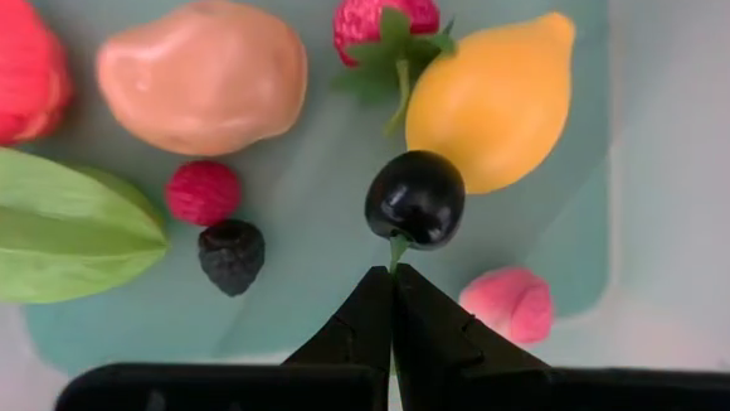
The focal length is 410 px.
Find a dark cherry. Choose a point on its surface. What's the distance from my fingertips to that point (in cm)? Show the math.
Where the fingertips would meet: pixel (391, 284), depth ~ 11.0 cm
Dark cherry: pixel (415, 199), depth ~ 9.4 cm
Ahead = object depth - fingertip depth = 9.4 - 11.0 = -1.6 cm
Right of the fingertips ~ 0.4 cm
Down from the fingertips ~ -2.2 cm
Distance = sqrt(ahead**2 + right**2 + down**2) = sqrt((-1.6)**2 + 0.4**2 + (-2.2)**2) = 2.7 cm
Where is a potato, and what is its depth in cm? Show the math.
Location: (203, 75)
Edge pixels: (115, 115), (301, 42)
Size in the image = sqrt((301 - 115)**2 + (115 - 42)**2) = 200 px
True size ~ 5.6 cm
Distance = focal length * true size / size in the image = 410 * 5.6 / 200 = 11.5 cm
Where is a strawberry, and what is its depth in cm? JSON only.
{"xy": [380, 18], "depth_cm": 10.7}
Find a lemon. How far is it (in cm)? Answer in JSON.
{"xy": [494, 102], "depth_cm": 10.5}
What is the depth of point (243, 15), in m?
0.108
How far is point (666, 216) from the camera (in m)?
0.150
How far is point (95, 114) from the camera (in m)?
0.144
